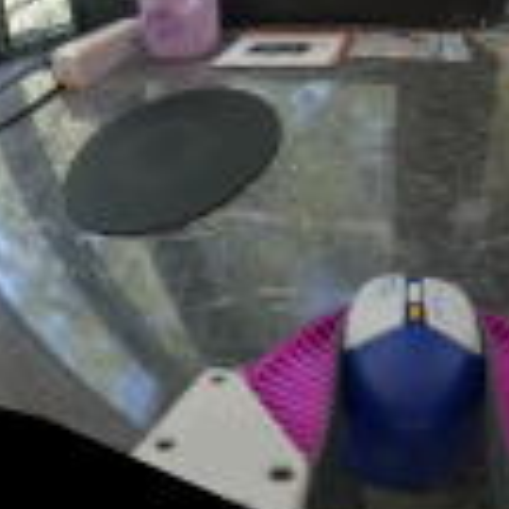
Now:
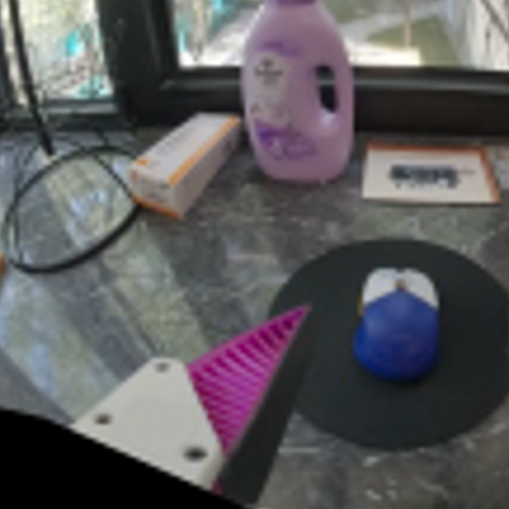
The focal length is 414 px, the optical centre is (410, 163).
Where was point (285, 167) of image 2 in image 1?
[162, 45]
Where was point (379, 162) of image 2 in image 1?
[245, 41]
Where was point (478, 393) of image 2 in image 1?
[191, 199]
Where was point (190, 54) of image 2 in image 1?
out of view
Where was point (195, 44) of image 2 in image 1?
out of view
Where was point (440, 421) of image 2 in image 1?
[144, 216]
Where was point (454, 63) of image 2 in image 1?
out of view
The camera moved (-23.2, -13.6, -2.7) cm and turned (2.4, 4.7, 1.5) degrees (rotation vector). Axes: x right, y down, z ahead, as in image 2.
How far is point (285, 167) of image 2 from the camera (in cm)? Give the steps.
Match in image 1: (162, 45)
Lens distortion: too large to triangulate
Depth ≈ 47.7 cm
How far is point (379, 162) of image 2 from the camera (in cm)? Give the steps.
Match in image 1: (245, 41)
Lens distortion: too large to triangulate
Depth ≈ 53.2 cm
